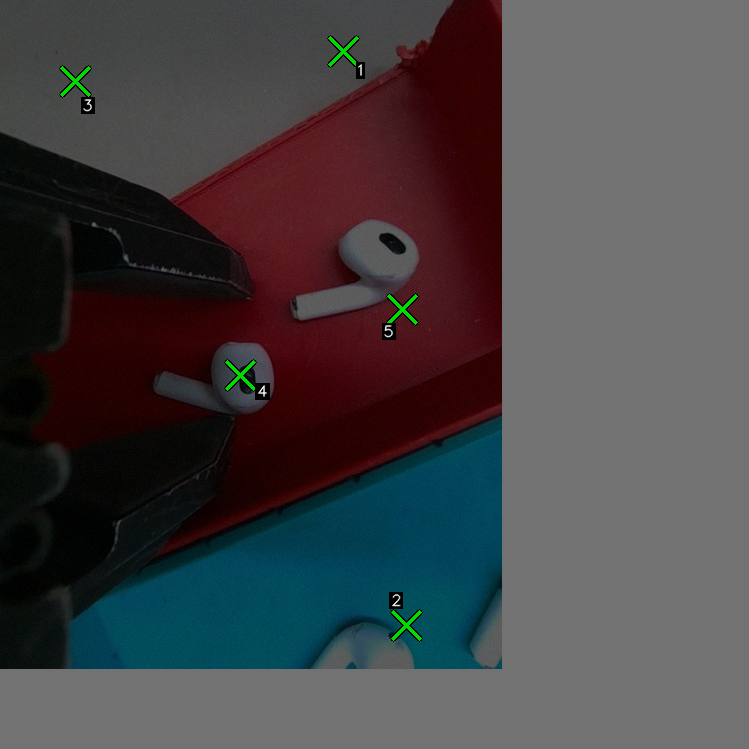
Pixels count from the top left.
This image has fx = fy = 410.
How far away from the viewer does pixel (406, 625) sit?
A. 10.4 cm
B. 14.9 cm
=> A
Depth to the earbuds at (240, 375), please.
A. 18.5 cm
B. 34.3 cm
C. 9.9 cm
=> C
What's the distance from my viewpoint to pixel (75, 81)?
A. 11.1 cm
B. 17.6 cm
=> A
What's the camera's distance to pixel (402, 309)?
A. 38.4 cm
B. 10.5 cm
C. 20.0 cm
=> B
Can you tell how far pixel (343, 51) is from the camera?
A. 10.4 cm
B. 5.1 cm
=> A
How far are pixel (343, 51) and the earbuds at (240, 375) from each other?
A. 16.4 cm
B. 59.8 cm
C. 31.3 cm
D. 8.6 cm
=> D
